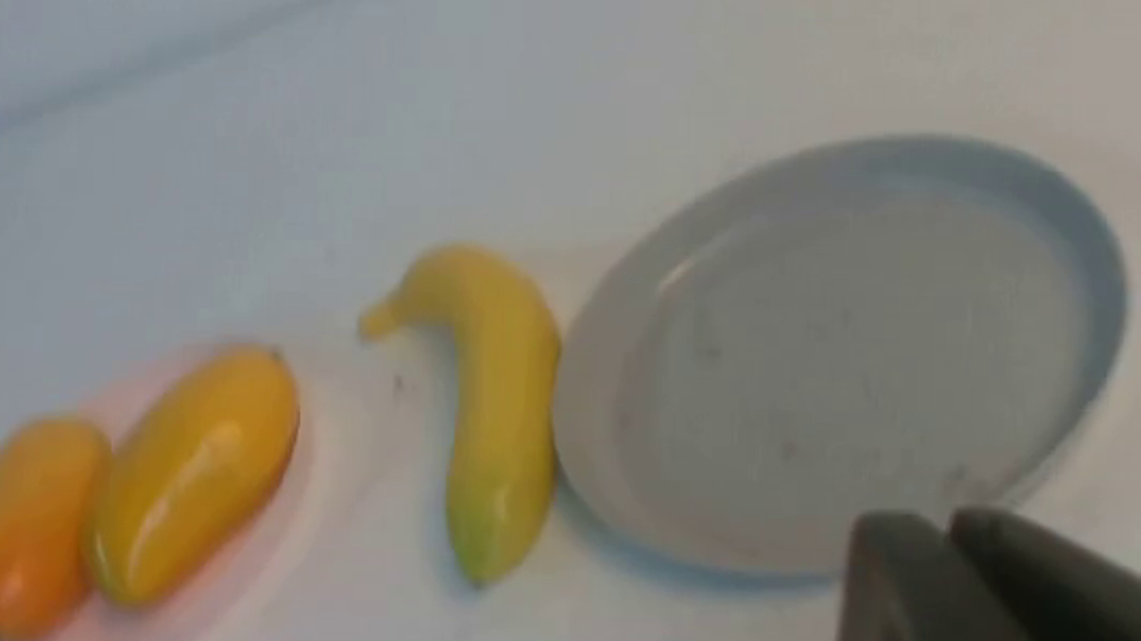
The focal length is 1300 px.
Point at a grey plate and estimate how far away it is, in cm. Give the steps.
Position in the image: (876, 322)
Edge pixels: (563, 460), (1117, 245)
Span in pixels = sqrt((1117 - 563)^2 + (460 - 245)^2) = 594 px
Physical span: about 19.1 cm
Depth = focal length * physical span / span in pixels = 1300 * 19.1 / 594 = 41.8 cm
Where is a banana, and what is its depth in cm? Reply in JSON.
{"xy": [457, 288], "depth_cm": 54.4}
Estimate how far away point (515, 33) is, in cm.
75.0
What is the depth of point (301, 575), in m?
0.537
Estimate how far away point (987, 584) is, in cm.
10.0
